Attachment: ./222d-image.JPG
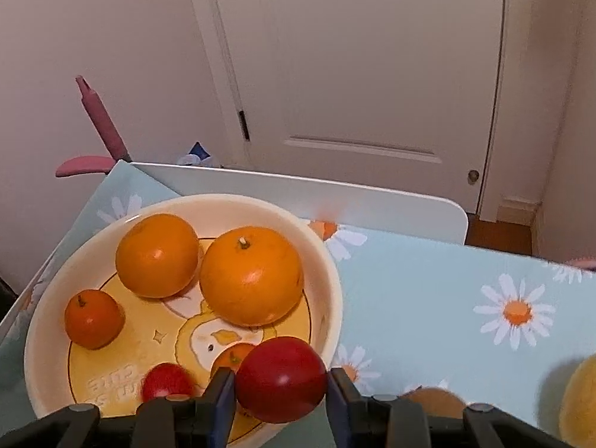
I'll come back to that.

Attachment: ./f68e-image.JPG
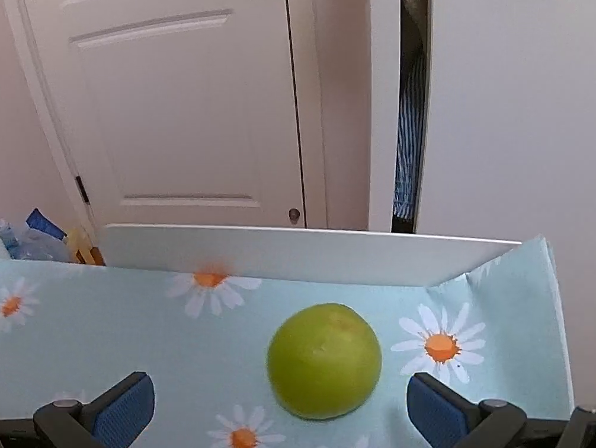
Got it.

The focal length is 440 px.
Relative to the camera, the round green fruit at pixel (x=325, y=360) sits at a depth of 18.6 cm.
